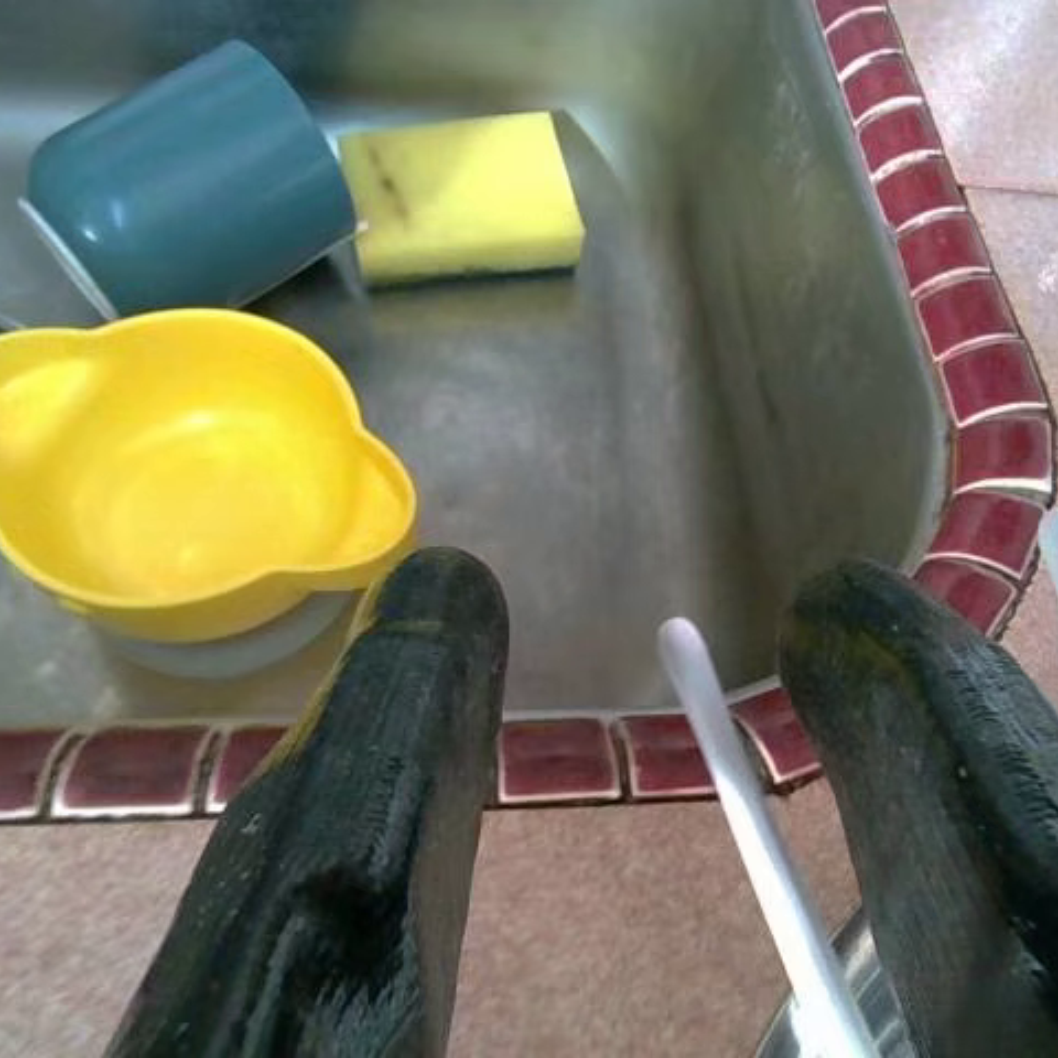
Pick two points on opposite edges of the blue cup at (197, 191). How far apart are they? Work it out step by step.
Actual span ≈ 9.3 cm
Edges: (65, 265), (315, 126)
Span in pixels = √((315 − 65)² + (265 − 126)²) = 286 px
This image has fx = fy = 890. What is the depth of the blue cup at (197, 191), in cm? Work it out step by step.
Distance = focal length × actual span ÷ span in pixels = 890 × 9.3 ÷ 286 = 28.9 cm
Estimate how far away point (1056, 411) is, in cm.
17.6
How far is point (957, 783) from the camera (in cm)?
6.5
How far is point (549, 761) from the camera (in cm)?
12.9
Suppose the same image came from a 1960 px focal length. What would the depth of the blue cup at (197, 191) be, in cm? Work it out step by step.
Distance = focal length × actual span ÷ span in pixels = 1960 × 9.3 ÷ 286 = 63.7 cm
